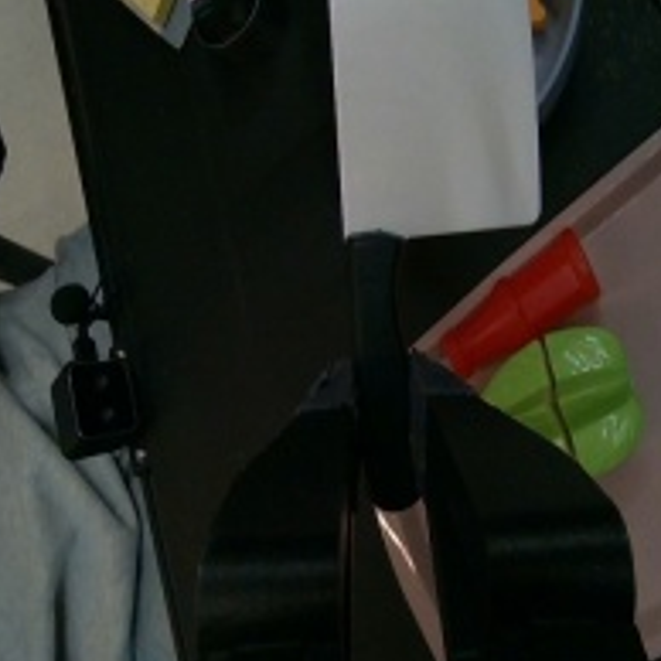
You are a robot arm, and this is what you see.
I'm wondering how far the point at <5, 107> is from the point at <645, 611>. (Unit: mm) 2011 millimeters
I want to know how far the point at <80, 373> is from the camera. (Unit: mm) 384 millimeters
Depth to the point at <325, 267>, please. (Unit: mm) 330 millimeters
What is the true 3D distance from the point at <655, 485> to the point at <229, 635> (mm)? 228 millimeters
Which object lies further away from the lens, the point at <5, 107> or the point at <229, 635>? the point at <5, 107>
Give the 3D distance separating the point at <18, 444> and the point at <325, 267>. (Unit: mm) 394 millimeters
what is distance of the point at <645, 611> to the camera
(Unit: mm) 232 millimeters
